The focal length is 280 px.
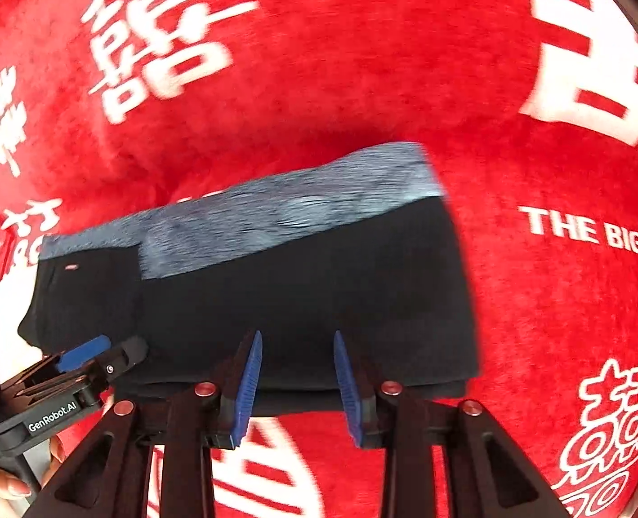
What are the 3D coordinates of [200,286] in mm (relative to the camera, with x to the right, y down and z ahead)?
(-94, 22, 204)

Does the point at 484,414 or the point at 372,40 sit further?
the point at 372,40

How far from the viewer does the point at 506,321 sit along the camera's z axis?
0.169 metres

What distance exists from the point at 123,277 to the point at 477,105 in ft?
1.271

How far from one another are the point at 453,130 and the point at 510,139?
58 millimetres

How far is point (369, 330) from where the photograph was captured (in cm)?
14.8

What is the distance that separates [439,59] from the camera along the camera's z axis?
0.453 ft

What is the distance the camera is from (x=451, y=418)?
0.226ft

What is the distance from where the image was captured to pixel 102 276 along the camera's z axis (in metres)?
0.271

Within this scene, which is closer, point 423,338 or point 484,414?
point 484,414

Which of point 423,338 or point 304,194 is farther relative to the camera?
point 304,194

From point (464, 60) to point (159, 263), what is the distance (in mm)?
303

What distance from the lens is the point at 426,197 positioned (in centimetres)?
17.1

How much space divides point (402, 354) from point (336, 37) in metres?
0.197

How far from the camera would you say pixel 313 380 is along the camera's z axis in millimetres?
142

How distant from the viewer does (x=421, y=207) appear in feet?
0.556

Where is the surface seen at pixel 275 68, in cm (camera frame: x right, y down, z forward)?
(-2.8, -13.9, 16.5)

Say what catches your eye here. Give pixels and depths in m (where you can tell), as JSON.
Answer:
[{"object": "pants", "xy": [303, 293], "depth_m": 0.174}, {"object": "red blanket", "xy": [371, 73]}]
